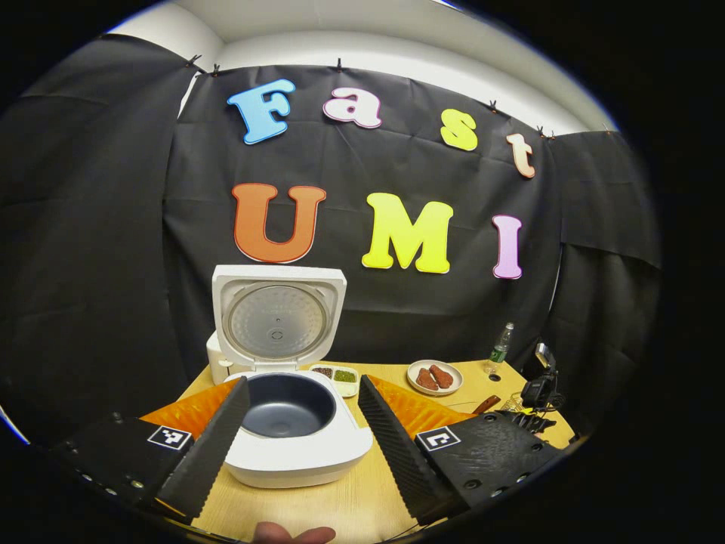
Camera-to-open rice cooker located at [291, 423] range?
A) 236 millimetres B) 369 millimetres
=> B) 369 millimetres
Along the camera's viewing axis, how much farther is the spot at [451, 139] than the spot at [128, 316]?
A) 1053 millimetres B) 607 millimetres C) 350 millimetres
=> C) 350 millimetres
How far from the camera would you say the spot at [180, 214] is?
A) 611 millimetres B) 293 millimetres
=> A) 611 millimetres
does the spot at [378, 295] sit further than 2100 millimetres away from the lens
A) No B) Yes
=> A) No
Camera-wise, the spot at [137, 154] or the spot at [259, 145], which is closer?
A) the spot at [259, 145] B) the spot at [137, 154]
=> B) the spot at [137, 154]
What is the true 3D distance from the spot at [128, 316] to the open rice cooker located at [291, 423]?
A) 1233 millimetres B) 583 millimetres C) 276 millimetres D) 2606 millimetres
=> B) 583 millimetres
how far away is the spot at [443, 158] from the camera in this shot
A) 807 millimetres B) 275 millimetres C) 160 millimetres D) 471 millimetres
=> A) 807 millimetres
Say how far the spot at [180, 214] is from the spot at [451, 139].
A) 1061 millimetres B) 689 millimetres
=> A) 1061 millimetres
